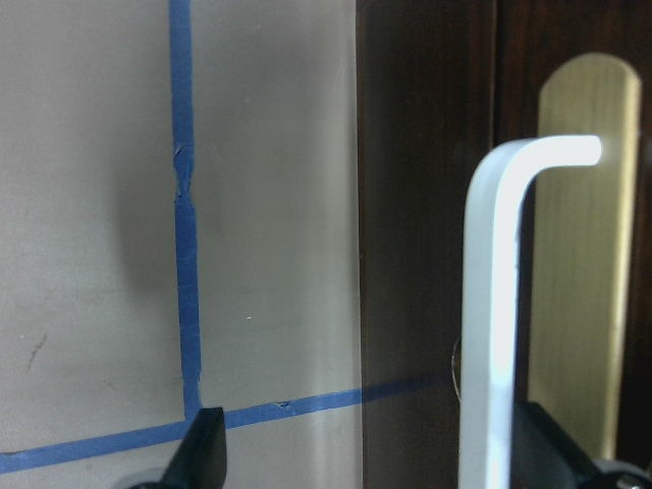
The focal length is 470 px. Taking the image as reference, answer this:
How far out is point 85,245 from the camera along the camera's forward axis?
0.738 feet

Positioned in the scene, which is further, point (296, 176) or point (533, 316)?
point (296, 176)

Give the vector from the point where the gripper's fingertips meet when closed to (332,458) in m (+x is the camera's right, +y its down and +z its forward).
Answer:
(-0.010, 0.073, 0.129)

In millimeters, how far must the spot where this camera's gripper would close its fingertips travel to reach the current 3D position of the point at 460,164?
97

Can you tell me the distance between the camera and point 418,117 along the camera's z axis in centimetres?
20.3

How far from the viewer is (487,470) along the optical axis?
126 mm

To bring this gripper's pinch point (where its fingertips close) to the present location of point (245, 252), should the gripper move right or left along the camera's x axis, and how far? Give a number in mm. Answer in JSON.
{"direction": "left", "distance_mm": 57}

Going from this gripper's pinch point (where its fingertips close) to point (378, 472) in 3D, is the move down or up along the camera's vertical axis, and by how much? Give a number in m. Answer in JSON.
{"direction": "down", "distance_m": 0.076}

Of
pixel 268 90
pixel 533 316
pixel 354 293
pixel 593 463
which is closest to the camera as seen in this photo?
pixel 593 463

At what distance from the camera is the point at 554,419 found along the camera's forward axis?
0.136 metres

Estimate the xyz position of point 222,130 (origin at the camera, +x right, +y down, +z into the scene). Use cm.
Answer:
(-5.4, -5.9, 24.1)

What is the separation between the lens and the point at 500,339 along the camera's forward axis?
121 mm

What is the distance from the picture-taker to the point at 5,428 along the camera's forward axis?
222mm

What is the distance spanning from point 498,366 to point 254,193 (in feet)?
0.541

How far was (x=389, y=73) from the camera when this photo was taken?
8.87 inches

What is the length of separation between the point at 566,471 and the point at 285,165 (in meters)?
0.191

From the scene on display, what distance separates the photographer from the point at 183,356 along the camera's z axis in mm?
248

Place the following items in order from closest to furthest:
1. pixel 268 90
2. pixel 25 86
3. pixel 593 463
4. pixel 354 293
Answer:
pixel 593 463 → pixel 25 86 → pixel 268 90 → pixel 354 293

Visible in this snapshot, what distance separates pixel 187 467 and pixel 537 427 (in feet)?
0.300

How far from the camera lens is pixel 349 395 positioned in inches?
11.35

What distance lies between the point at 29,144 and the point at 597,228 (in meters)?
0.226

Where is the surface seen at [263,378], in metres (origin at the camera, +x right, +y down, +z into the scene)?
(-0.037, 0.074, 0.266)

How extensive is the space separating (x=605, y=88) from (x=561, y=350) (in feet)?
0.232

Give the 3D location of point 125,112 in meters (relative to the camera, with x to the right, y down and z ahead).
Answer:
(-0.096, -0.064, 0.224)

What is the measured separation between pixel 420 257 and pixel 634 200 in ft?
0.344

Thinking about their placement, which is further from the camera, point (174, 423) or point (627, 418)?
point (174, 423)

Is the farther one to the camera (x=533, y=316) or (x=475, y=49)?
(x=475, y=49)
